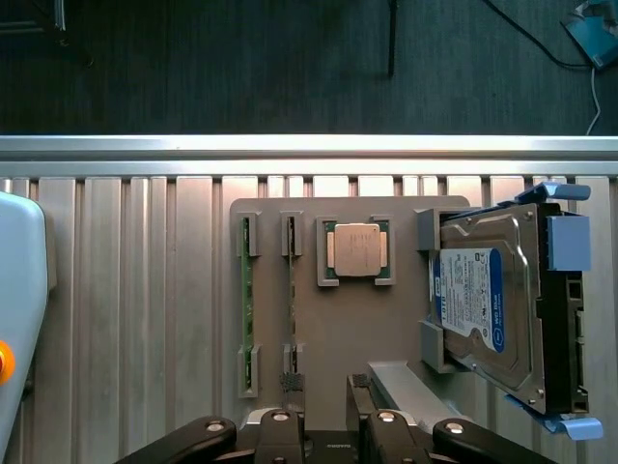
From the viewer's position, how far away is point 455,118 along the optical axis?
1.24 m

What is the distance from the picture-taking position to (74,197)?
32.8 cm

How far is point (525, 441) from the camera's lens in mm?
333

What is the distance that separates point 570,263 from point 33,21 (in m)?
1.36

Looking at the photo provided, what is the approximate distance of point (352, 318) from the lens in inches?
12.74

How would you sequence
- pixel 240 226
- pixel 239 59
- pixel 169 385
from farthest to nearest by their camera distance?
pixel 239 59, pixel 169 385, pixel 240 226

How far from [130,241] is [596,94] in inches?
61.20

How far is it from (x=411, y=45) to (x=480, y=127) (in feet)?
1.15

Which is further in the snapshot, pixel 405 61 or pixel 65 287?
pixel 405 61

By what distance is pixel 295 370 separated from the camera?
0.996ft

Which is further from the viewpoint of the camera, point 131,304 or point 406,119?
point 406,119

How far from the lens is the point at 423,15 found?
4.128 feet

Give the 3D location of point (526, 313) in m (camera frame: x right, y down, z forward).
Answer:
(0.108, 0.038, 0.187)

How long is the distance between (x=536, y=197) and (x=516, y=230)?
1.9 centimetres

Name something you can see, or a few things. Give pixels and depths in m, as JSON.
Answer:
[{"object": "blue-white label", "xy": [487, 300], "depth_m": 0.226}, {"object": "processor chip", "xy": [357, 250], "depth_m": 0.312}, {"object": "grey holder tray", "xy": [348, 329], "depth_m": 0.323}]

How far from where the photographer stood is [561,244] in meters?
0.17

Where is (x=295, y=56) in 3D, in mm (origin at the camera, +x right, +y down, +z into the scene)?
(-40, -580, 1222)

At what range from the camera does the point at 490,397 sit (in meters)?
0.33
